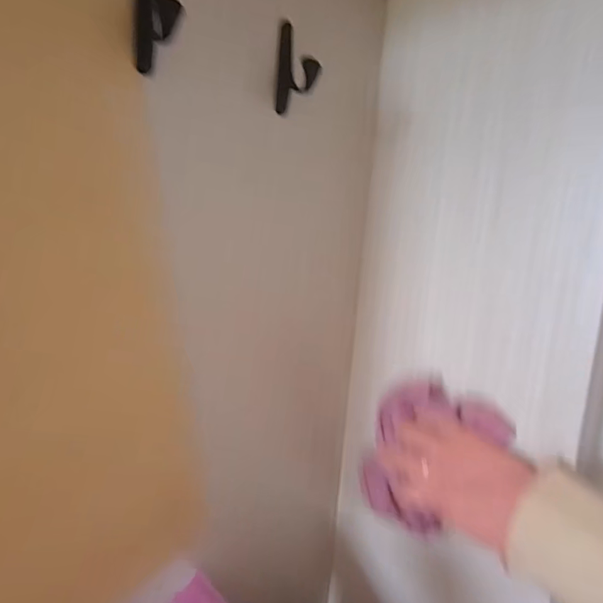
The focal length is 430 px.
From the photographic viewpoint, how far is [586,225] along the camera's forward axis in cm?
35.9

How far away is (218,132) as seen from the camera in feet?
1.65

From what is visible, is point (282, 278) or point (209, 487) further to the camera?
point (282, 278)

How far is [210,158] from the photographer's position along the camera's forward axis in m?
0.51

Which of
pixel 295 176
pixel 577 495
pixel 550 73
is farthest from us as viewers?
pixel 295 176

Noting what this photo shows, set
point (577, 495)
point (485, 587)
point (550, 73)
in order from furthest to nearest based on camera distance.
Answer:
point (485, 587) > point (550, 73) > point (577, 495)

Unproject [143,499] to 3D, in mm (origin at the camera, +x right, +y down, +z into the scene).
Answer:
(-170, 212, 456)

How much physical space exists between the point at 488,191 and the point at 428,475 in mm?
278

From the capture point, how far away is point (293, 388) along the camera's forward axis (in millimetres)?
547

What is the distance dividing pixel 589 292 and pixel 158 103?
1.471ft

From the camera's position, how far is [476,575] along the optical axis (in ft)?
1.42

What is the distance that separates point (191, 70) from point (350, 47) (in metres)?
0.19

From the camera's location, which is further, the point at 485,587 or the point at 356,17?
the point at 356,17

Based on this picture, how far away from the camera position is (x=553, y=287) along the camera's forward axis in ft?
1.25

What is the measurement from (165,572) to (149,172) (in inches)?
16.85

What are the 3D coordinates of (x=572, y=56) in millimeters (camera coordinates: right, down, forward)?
(218, -199, 361)

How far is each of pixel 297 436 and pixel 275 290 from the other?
0.603 feet

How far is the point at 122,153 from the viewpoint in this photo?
17.74 inches

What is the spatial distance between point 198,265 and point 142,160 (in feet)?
0.44

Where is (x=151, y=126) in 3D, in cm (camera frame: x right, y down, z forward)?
(-16.4, -19.1, 46.0)

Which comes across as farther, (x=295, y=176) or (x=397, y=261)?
(x=295, y=176)

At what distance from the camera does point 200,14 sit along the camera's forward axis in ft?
1.50

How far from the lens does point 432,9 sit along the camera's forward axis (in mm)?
445
